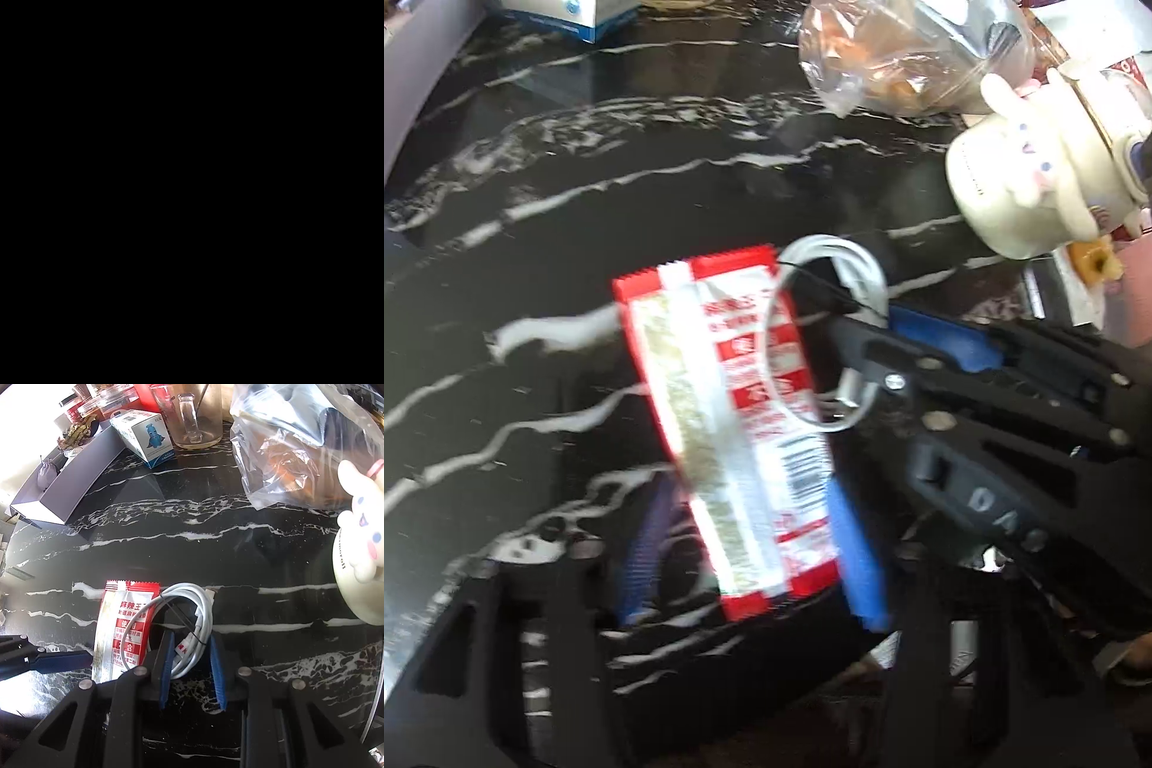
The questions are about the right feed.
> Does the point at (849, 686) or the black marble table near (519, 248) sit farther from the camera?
the point at (849, 686)
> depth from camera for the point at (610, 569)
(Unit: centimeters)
6.9 centimeters
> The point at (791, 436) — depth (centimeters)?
12.7 centimeters
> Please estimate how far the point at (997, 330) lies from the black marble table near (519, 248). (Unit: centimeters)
18.8 centimeters
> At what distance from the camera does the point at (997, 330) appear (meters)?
0.122 meters
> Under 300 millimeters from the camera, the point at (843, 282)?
yes
